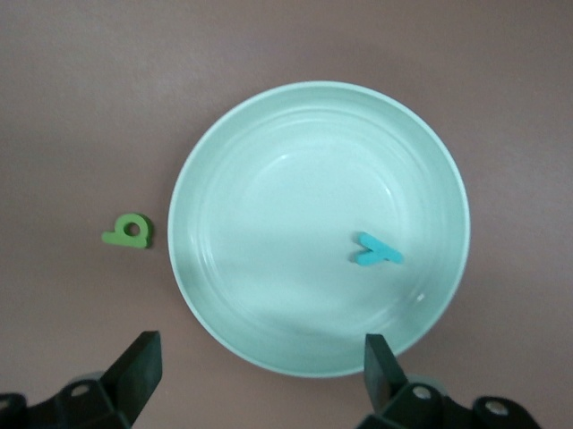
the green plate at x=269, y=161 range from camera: 24 cm
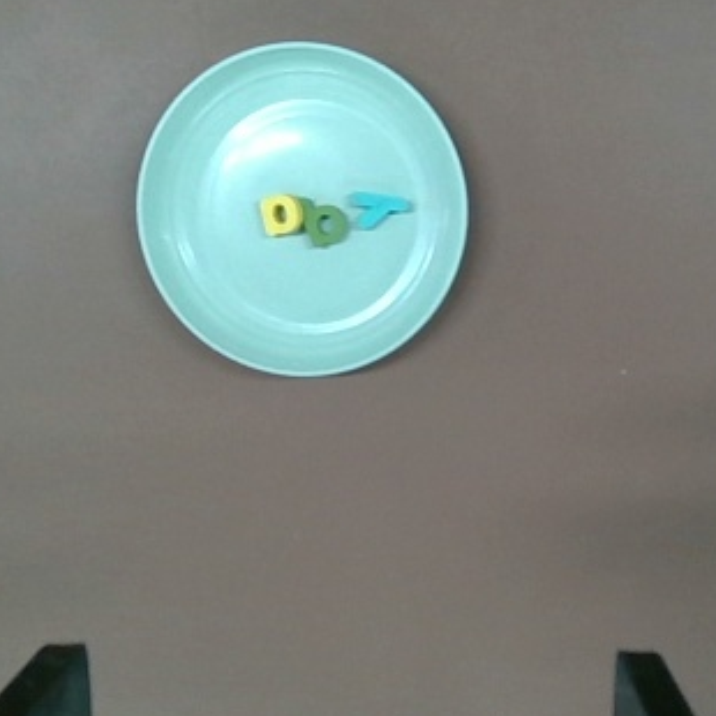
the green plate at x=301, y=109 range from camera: 55 cm
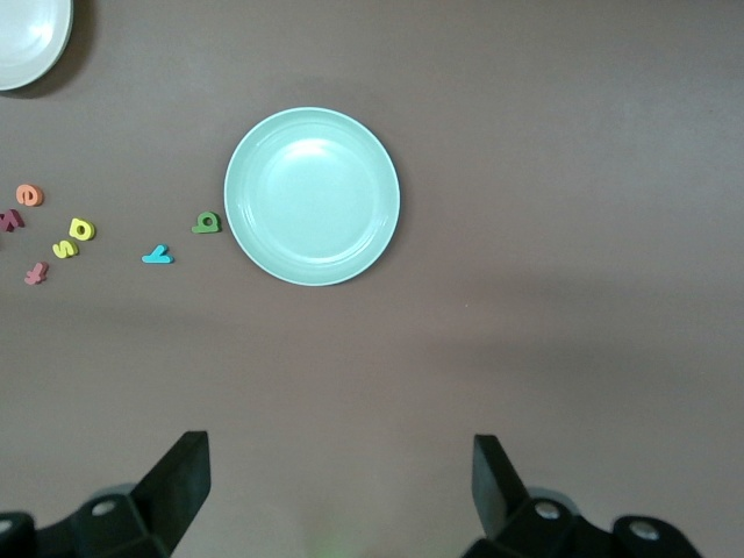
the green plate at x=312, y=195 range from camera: 53 cm
